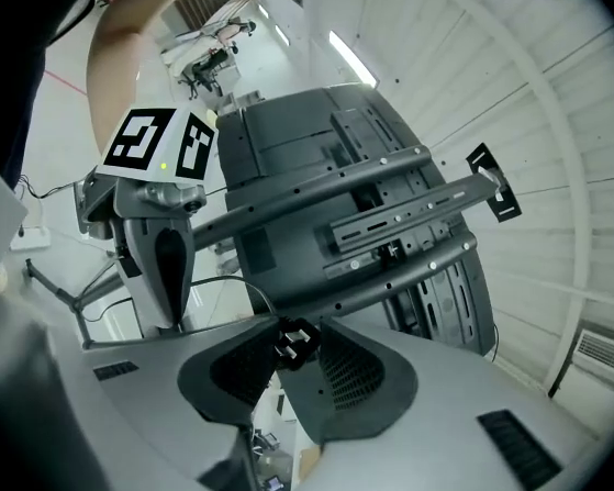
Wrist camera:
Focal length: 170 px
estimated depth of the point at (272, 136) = 48 centimeters
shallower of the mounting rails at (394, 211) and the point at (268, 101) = The mounting rails at (394, 211)
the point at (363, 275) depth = 37 centimeters
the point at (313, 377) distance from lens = 34 centimeters
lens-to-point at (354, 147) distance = 36 centimeters
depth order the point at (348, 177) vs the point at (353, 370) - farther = The point at (348, 177)
